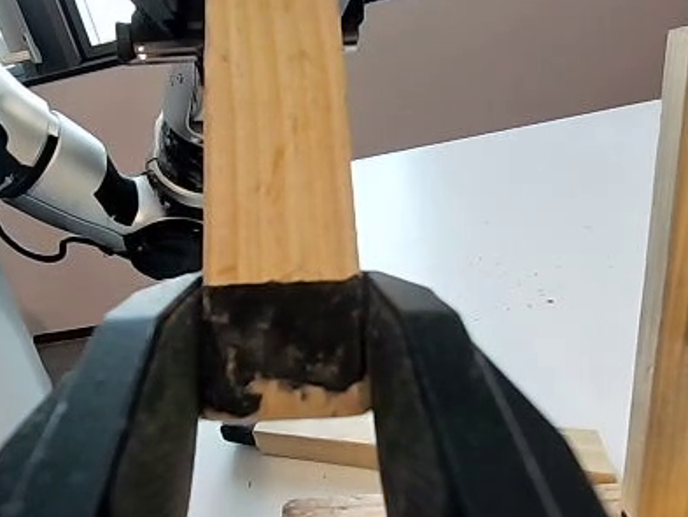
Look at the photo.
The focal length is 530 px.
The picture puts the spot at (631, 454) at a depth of 245 millimeters.
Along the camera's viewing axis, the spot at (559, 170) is 670 millimeters out.
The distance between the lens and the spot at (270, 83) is 112 millimeters.
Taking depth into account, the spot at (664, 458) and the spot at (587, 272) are 268 millimeters apart.
